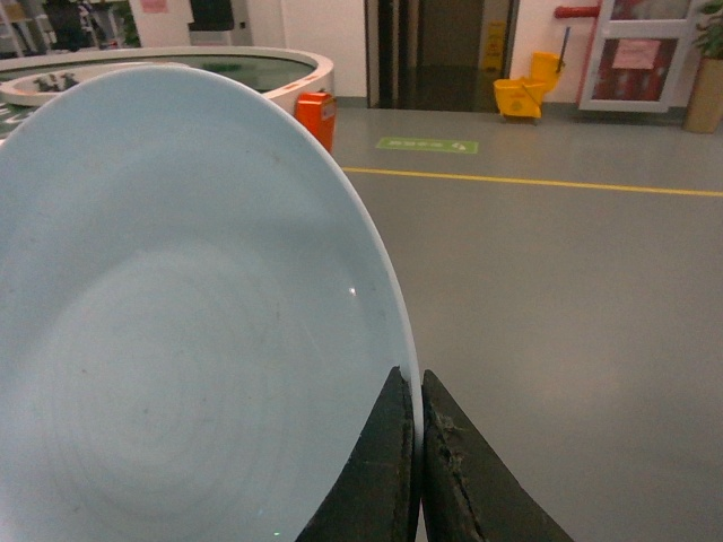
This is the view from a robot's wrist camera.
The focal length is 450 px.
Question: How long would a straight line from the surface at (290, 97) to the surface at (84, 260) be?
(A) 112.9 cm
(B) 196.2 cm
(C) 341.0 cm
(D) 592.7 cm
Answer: A

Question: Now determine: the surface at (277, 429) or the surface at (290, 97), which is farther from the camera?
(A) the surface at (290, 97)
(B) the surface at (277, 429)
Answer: A

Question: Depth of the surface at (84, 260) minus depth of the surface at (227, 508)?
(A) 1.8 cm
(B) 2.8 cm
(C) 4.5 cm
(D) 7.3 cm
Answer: B

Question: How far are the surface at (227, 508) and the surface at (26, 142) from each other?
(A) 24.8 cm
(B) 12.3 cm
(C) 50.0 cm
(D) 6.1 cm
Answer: B

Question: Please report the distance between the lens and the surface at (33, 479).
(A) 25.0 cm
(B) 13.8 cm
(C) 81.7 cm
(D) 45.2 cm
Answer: B

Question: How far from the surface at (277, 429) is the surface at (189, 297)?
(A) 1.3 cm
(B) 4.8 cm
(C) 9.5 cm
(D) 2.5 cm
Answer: B

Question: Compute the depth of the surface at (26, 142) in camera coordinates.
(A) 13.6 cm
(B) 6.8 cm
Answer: A

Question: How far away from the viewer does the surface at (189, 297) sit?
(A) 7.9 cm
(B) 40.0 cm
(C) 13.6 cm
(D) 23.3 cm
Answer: C

